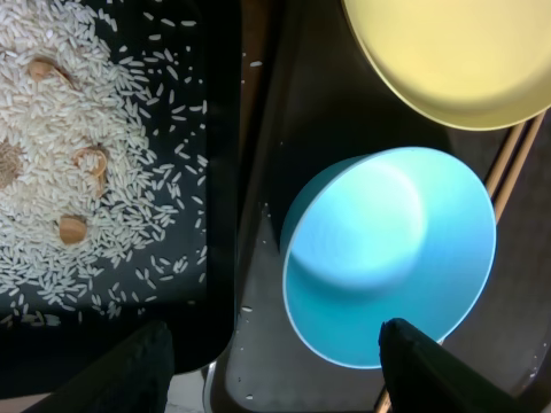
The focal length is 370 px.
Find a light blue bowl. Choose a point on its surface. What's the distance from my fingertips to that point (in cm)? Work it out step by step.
Where the fingertips would meet: pixel (270, 339), depth ≈ 9.5 cm
Light blue bowl: pixel (389, 230), depth ≈ 23.3 cm
Ahead = object depth - fingertip depth = 23.3 - 9.5 = 13.8 cm
Right of the fingertips ≈ 7.3 cm
Down from the fingertips ≈ -2.0 cm
Straight-line distance = sqrt(ahead^2 + right^2 + down^2) = sqrt(13.8^2 + 7.3^2 + (-2.0)^2) = 15.7 cm
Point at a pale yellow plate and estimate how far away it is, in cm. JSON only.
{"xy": [481, 61], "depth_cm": 21.9}
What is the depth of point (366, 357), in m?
0.205
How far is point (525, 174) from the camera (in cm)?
25.4
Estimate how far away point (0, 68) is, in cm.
15.5
